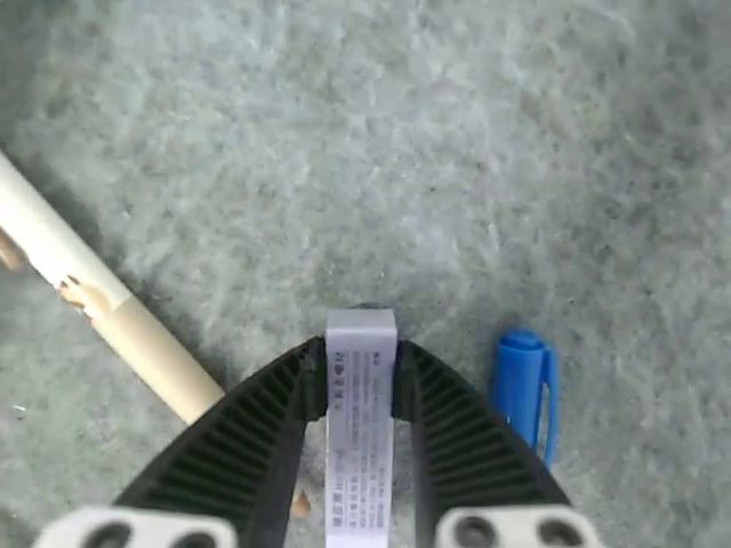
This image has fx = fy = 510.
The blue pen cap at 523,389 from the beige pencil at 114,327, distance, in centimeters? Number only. 9.7
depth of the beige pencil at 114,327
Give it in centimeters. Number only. 11.6
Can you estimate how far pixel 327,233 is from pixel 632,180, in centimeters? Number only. 7.7
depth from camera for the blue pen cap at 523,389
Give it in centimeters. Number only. 12.7
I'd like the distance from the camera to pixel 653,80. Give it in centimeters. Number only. 12.7
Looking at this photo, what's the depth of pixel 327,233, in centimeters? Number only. 12.4
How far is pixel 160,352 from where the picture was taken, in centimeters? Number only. 12.0
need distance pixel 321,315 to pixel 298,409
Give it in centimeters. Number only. 2.6
